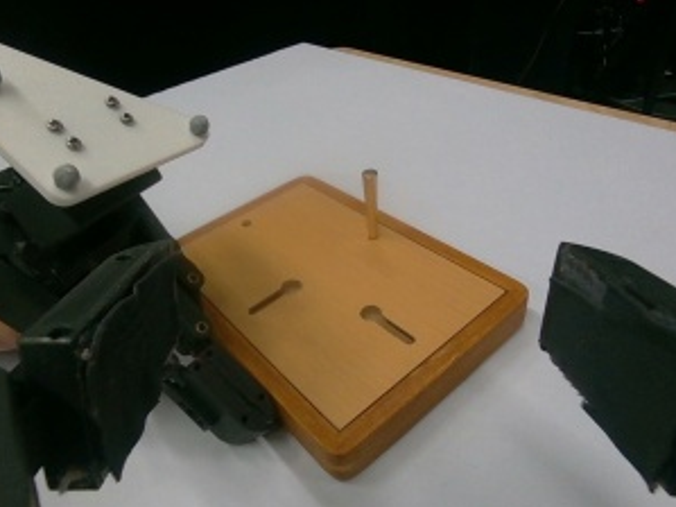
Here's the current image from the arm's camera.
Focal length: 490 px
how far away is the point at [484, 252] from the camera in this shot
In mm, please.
287mm

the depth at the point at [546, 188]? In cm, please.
33.2cm

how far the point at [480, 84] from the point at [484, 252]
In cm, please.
28.8cm

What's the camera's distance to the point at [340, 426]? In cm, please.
18.4cm

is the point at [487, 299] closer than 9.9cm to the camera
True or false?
false

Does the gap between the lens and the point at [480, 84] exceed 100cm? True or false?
false

